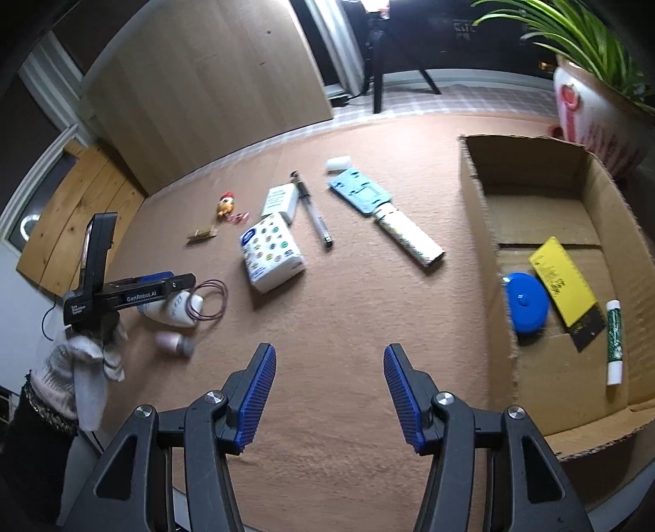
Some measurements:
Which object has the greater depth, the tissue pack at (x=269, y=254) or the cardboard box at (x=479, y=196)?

The tissue pack

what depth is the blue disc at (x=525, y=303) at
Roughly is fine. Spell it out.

One hundred forty-six millimetres

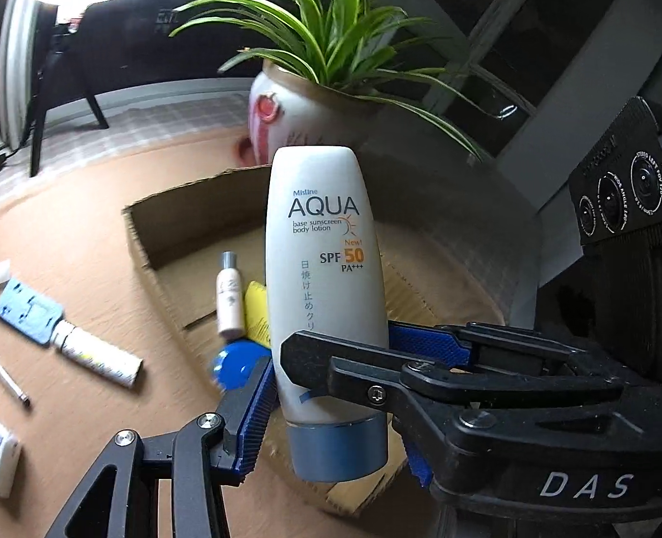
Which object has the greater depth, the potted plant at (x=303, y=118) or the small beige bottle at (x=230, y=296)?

The potted plant

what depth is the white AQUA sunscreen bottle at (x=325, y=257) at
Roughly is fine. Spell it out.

One hundred six millimetres

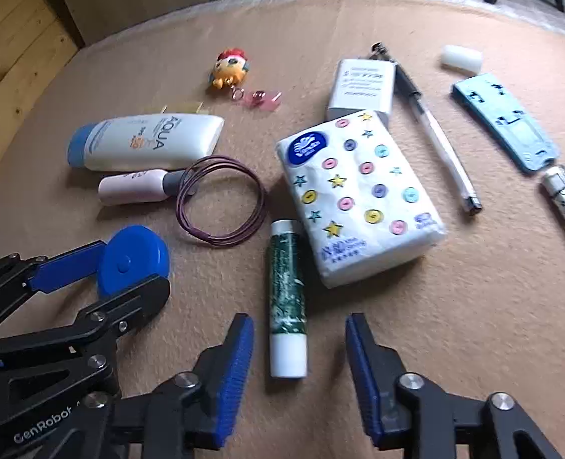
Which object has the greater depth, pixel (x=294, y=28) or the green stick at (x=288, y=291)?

Pixel (x=294, y=28)

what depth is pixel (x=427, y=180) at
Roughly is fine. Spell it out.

One hundred forty-nine millimetres

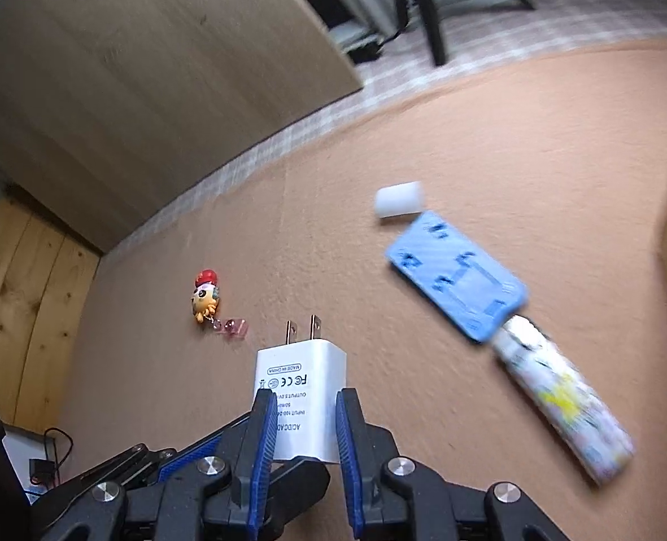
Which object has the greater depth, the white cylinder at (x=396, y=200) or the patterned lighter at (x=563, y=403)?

The white cylinder

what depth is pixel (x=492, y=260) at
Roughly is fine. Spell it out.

One hundred sixty-four millimetres

